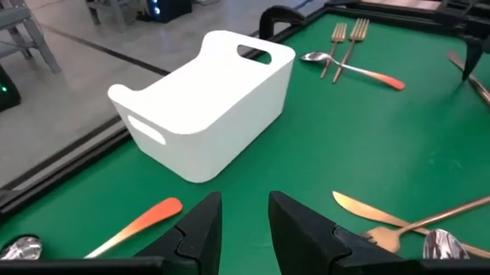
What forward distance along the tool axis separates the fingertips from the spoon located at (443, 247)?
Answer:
3.0 inches.
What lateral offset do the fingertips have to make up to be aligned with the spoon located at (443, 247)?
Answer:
Right: 6.3 inches.
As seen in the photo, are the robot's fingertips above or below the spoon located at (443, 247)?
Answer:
Above.
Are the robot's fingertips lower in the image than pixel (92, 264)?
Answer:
No.
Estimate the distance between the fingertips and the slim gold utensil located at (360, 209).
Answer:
7.9 inches.
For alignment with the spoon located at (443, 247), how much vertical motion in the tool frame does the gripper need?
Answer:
Down: 3.2 inches.
